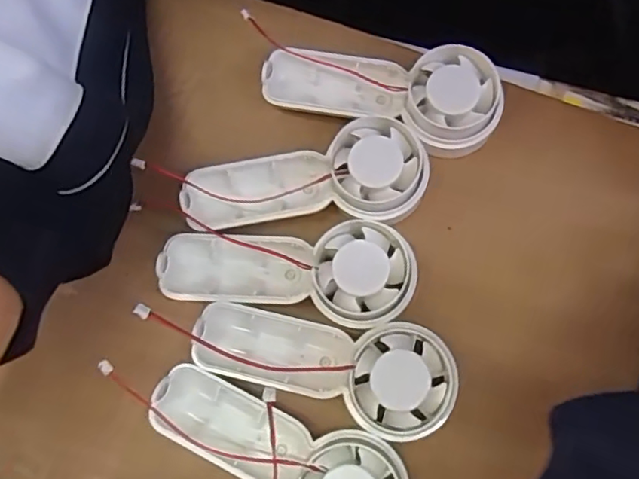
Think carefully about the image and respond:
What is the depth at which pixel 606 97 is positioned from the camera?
0.906ft

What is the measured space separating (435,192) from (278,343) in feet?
0.334

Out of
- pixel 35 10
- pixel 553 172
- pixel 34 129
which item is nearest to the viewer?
pixel 34 129

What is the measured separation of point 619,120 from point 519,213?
0.070 meters

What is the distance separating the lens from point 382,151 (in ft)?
0.828

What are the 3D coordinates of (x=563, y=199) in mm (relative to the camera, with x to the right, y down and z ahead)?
(117, -19, 266)

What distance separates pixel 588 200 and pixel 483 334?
82mm

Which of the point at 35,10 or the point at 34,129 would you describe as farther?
the point at 35,10

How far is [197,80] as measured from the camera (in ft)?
0.966

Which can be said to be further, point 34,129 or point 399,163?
point 399,163

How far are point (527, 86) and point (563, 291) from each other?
4.12 inches

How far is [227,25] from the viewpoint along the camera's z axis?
0.983 feet

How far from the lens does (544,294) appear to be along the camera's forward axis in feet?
0.842

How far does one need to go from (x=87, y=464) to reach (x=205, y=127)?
16.3cm

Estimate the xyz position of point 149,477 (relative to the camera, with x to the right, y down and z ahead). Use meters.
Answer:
(-0.072, 0.102, 0.249)

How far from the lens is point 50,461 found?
25.4cm

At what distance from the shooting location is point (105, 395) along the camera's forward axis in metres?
0.261

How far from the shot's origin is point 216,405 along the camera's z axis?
253mm

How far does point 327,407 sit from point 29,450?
0.129m

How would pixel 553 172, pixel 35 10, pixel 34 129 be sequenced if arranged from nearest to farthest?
1. pixel 34 129
2. pixel 35 10
3. pixel 553 172

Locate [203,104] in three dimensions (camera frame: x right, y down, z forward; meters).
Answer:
(-0.058, -0.068, 0.292)

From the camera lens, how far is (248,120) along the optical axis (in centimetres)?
28.8

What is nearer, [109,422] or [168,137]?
[109,422]
